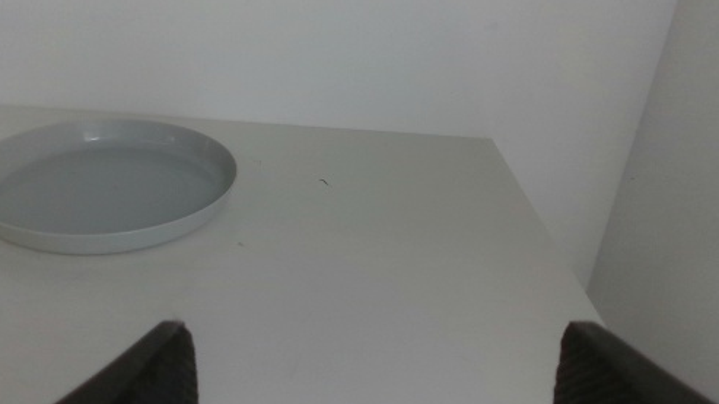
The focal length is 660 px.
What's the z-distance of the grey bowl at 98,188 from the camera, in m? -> 0.491 m
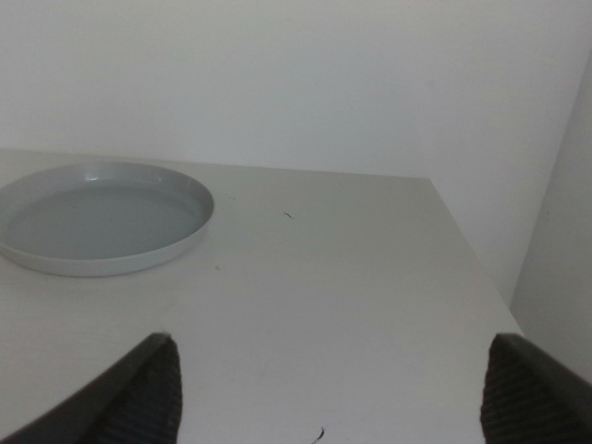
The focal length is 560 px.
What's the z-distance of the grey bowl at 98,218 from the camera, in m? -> 0.503 m
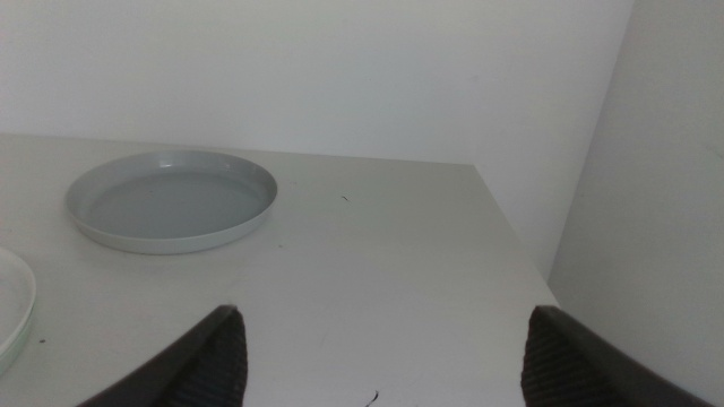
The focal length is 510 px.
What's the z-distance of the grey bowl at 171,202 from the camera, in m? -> 0.498 m
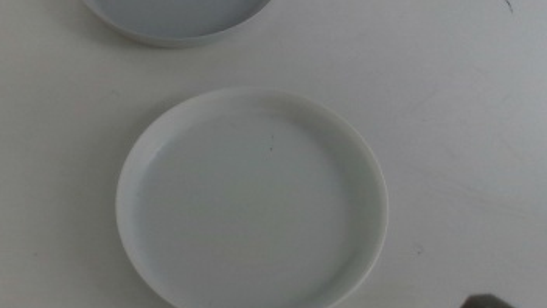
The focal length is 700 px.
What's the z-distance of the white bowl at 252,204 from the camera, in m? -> 0.507 m
